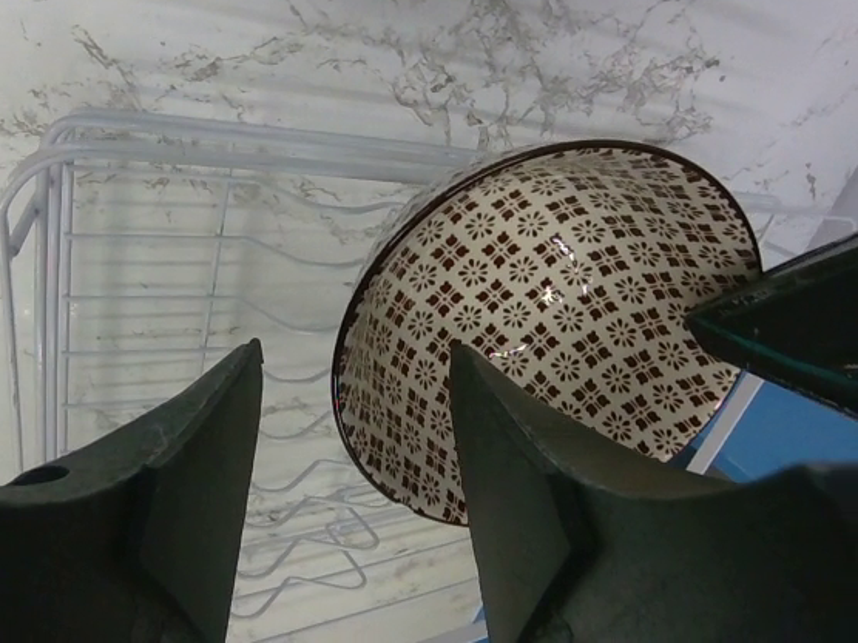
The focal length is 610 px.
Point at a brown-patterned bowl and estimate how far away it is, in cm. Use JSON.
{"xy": [560, 258], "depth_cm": 19.5}
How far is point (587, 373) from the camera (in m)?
0.20
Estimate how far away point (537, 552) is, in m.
0.07
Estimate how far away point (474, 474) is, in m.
0.11
